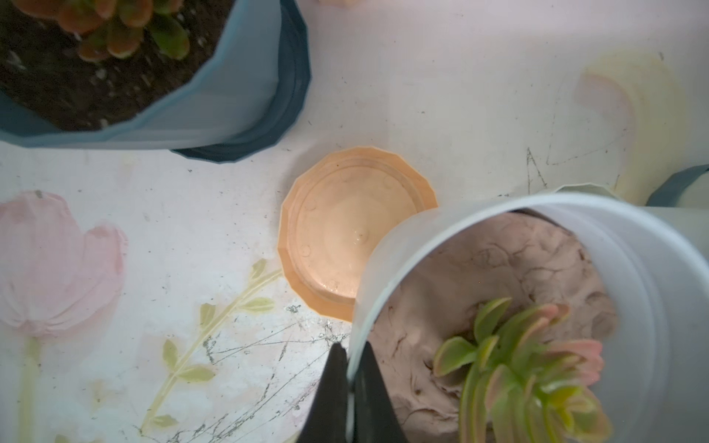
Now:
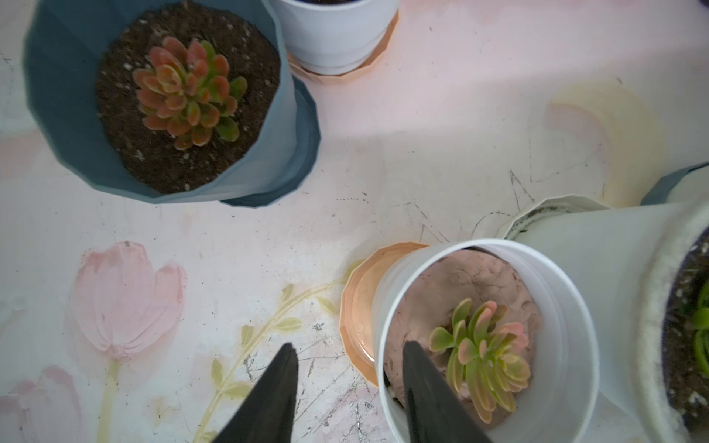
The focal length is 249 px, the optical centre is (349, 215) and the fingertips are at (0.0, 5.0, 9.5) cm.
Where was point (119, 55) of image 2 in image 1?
out of view
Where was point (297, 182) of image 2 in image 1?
[276, 135]
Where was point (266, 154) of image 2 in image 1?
[230, 84]
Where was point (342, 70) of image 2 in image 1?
out of view
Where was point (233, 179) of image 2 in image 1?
[175, 115]
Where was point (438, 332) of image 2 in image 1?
[452, 344]
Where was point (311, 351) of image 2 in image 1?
[283, 334]
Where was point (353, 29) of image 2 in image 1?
out of view
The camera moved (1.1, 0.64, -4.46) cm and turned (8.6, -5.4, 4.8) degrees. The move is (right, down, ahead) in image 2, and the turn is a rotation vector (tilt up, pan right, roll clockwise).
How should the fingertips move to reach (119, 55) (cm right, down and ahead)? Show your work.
Match in image 1: out of view, so can't triangulate
Depth by eye ≈ 16.1 cm
Right of the camera ≈ -15.0 cm
Down from the camera ≈ -9.7 cm
Offset = (right, down, depth) − fingertips = (-15.0, -9.7, 16.1) − (0.0, 5.0, 9.5) = (-15.0, -14.7, 6.6) cm
Between the fingers? no
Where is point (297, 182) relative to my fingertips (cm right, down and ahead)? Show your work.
Match in image 1: (276, 135)
Lens distortion: small
Corrected for the turn = (276, 135) rotated by (-8.6, 5.4, -4.8) degrees = (298, 181)
Shift in x = 298 − 297 = 1 px, too small to triangulate
Depth by eye ≈ 25.2 cm
Right of the camera ≈ -5.3 cm
Down from the camera ≈ -3.1 cm
Offset = (right, down, depth) − fingertips = (-5.3, -3.1, 25.2) − (0.0, 5.0, 9.5) = (-5.3, -8.1, 15.7) cm
Between the fingers? no
